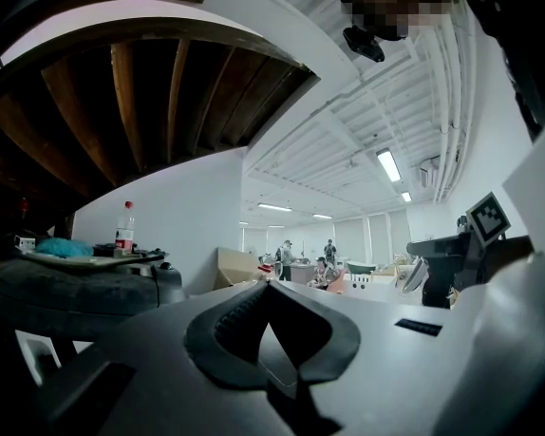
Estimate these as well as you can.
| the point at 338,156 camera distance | 7.2 feet |
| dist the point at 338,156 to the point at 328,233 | 13.4 feet |
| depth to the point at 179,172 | 4.2 feet |
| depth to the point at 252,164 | 6.8 feet |
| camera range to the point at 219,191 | 5.2 feet |
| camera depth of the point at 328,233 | 18.8 feet |
